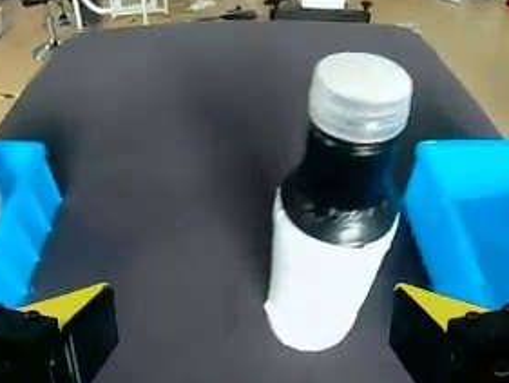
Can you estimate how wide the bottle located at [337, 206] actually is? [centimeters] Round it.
6 centimeters

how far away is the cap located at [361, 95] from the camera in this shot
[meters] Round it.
0.13 meters

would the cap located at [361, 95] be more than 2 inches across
no

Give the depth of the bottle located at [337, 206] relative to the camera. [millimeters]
163 millimeters

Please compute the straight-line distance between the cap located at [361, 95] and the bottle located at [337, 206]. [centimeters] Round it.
5 centimeters

